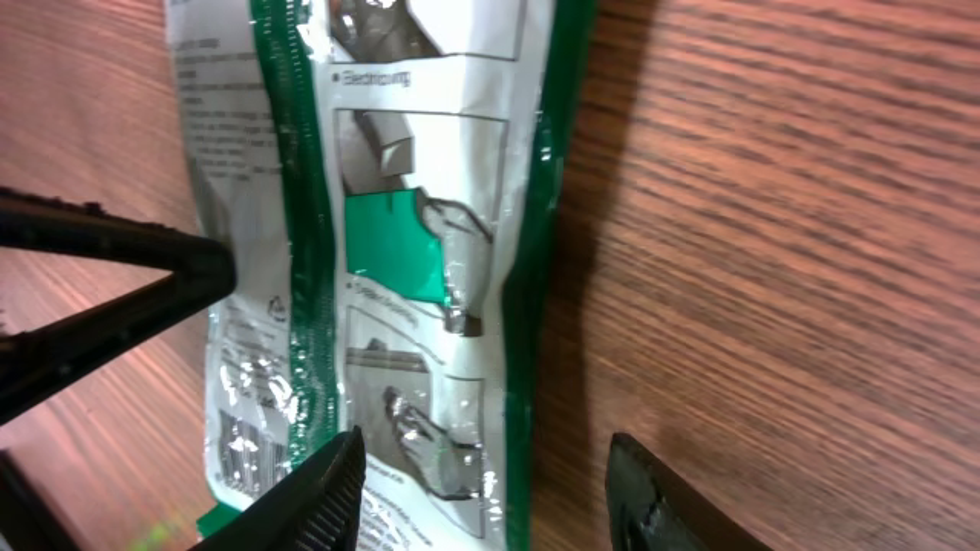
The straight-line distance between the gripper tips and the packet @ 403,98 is 69 millimeters.
